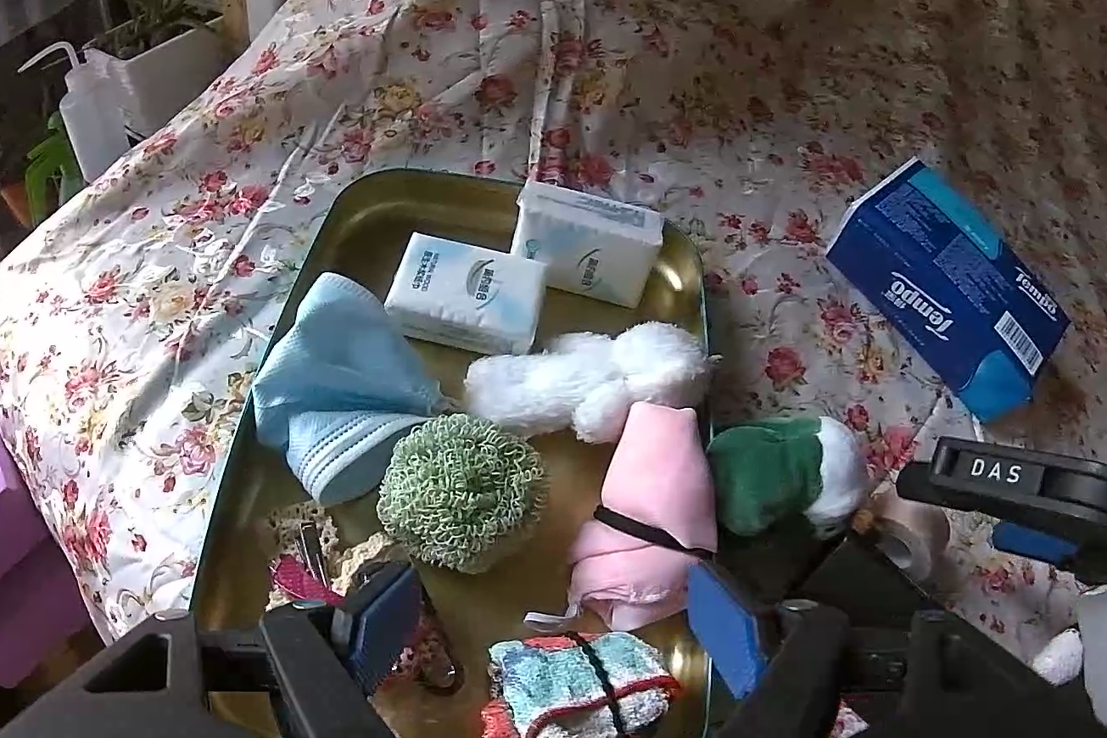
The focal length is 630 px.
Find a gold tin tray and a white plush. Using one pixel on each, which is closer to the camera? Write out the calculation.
Gold tin tray: pixel (376, 215), depth ≈ 34.1 cm
White plush: pixel (584, 383), depth ≈ 27.8 cm
Depths: 27.8 < 34.1
Closer: white plush
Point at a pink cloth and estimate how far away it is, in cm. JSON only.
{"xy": [659, 483], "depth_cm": 24.7}
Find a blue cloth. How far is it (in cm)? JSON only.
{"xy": [343, 388], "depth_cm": 24.4}
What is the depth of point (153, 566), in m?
0.237
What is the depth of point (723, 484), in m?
0.258
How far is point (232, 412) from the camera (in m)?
0.273
